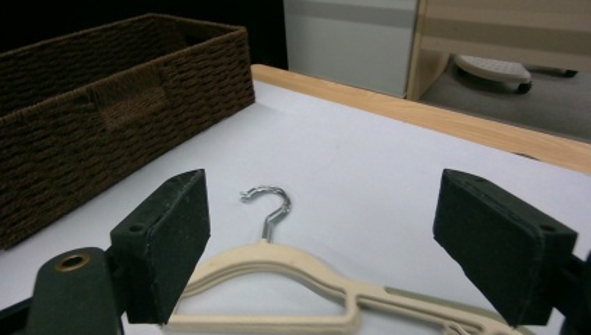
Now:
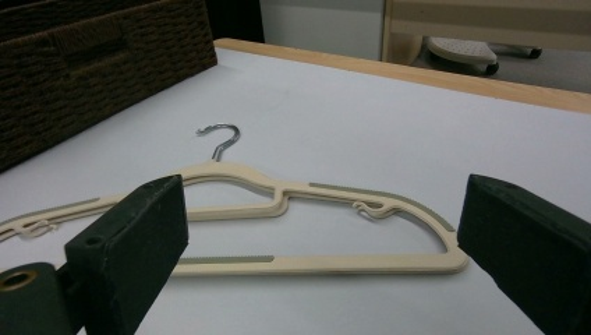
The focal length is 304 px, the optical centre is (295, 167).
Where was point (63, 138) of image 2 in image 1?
[95, 195]
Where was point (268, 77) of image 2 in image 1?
[313, 124]
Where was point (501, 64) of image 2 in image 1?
[534, 83]
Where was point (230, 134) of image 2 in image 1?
[280, 203]
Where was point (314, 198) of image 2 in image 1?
[390, 311]
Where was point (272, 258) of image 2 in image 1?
out of view
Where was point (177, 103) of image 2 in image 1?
[216, 154]
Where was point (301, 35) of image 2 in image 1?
[325, 47]
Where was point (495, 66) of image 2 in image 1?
[528, 85]
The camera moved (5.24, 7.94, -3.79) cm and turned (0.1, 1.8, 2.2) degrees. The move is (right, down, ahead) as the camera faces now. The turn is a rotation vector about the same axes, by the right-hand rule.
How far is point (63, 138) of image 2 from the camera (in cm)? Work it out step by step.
In image 1: (95, 195)
Lens distortion: small
Without the rotation = (95, 195) rotated by (-0.1, -1.8, -2.2) degrees = (82, 204)
Parallax in y = 204 - 138 = 66 px
Pixels from centre = 204 - 167 = 37 px
Depth = (focal length * move down - pixels from centre * move ahead) / parallax = (304 * 7.94 - 37 * (-3.79)) / 66 = (2413.76 - (-140.23)) / 66 = 2553.99 / 66 = 38.7 cm
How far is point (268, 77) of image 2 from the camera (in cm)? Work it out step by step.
In image 1: (313, 124)
Lens distortion: small
Without the rotation = (313, 124) rotated by (-0.1, -1.8, -2.2) degrees = (302, 124)
Parallax in y = 124 - 77 = 47 px
Pixels from centre = 124 - 167 = -43 px
Depth = (focal length * move down - pixels from centre * move ahead) / parallax = (304 * 7.94 - (-43) * (-3.79)) / 47 = (2413.76 - 162.97) / 47 = 2250.79 / 47 = 47.9 cm
